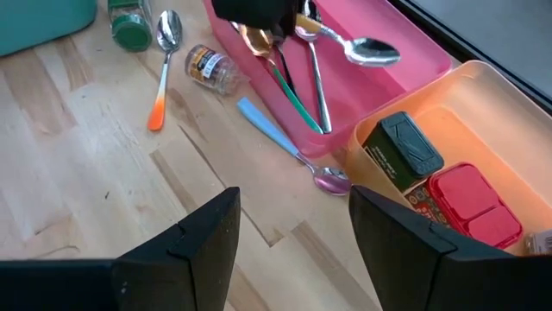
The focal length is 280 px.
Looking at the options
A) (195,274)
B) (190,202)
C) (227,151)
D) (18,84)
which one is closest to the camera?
(195,274)

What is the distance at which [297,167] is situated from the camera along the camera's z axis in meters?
0.303

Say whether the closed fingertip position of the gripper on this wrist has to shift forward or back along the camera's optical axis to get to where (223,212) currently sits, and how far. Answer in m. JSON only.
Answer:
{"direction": "back", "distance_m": 0.028}

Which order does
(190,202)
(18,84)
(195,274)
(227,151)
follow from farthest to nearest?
(18,84)
(227,151)
(190,202)
(195,274)

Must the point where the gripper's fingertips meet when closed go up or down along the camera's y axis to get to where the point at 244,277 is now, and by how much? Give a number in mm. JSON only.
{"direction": "down", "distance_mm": 93}

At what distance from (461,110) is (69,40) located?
0.509m

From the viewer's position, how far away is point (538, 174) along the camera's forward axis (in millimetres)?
304

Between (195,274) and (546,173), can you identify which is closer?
(195,274)

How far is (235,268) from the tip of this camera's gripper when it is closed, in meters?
0.176

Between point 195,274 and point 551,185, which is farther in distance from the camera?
point 551,185

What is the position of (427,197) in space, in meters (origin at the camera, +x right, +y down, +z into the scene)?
(0.119, 0.034, 0.219)

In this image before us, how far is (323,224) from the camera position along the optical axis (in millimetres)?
277

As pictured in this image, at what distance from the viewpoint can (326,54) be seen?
1.242ft

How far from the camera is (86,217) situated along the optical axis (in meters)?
0.267

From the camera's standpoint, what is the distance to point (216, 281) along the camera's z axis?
0.250ft

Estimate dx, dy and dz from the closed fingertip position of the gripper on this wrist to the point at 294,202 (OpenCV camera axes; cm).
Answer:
(0.9, 3.1, 17.6)

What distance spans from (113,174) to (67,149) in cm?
6.2

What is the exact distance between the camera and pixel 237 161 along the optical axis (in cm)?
30.2

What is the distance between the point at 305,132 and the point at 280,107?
4.7 cm

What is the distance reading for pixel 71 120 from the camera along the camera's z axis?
0.312 m

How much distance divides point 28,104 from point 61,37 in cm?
10.7

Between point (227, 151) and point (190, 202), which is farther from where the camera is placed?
point (227, 151)

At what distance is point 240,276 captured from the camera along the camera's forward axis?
0.827 ft

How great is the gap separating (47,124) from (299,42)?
320mm

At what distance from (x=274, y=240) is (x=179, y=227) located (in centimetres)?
20.7

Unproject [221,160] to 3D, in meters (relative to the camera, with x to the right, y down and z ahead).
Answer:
(-0.057, 0.007, 0.301)

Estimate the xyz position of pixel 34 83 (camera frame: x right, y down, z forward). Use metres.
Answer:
(-0.286, -0.084, 0.332)
